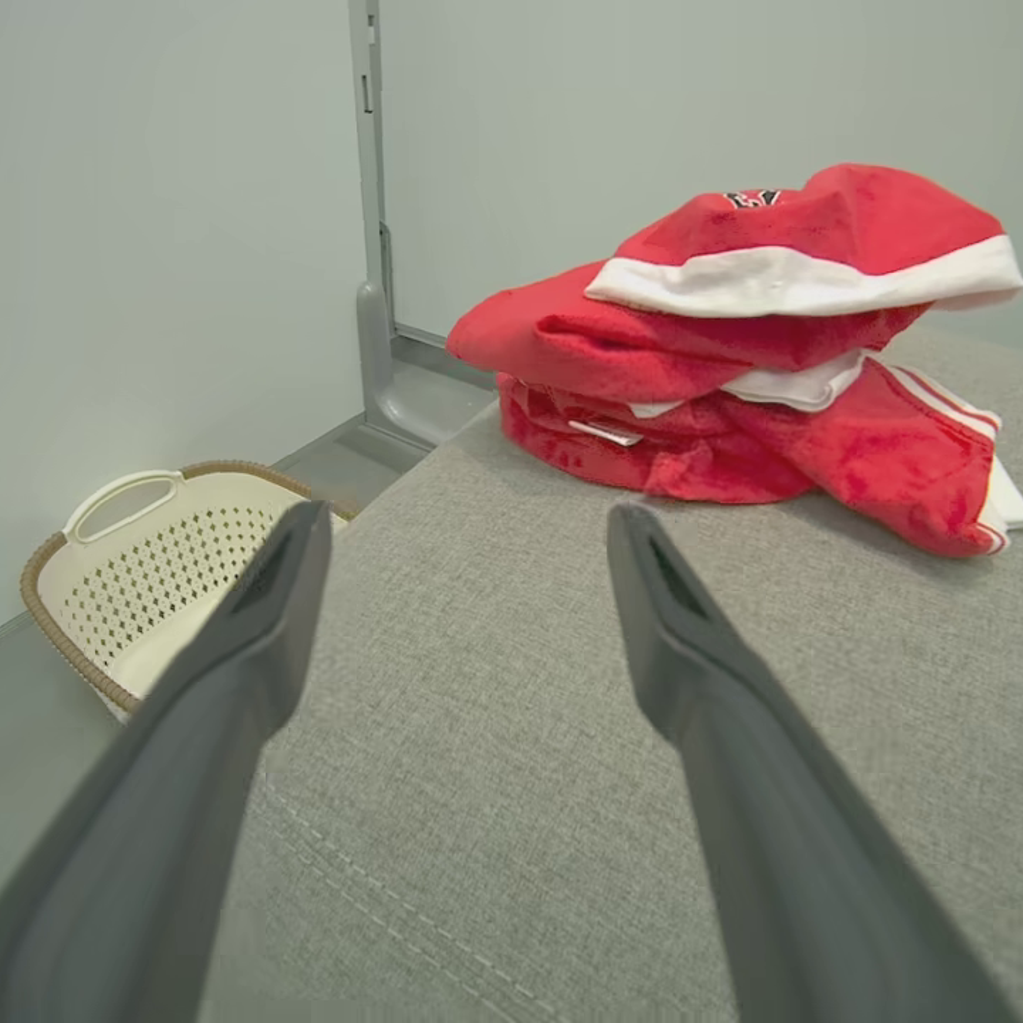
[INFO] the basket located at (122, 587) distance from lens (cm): 66.8
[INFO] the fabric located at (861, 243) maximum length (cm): 14.9
